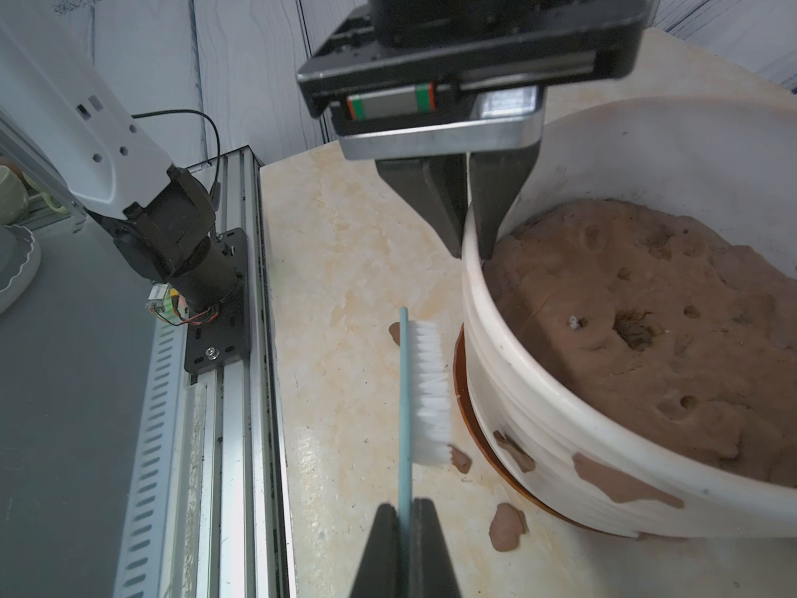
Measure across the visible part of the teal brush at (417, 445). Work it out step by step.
True span: about 1.6 cm
Opposite edges: (399, 445), (449, 445)
Apparent span = 449 - 399 = 50 px
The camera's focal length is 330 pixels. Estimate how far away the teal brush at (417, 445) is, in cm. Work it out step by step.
Distance from the camera = focal length * true span / apparent span = 330 * 1.6 / 50 = 10.6 cm
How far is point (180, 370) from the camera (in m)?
0.36
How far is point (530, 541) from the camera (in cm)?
23.3
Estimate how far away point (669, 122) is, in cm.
19.1
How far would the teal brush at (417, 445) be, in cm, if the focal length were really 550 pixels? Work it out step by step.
Distance from the camera = focal length * true span / apparent span = 550 * 1.6 / 50 = 17.6 cm
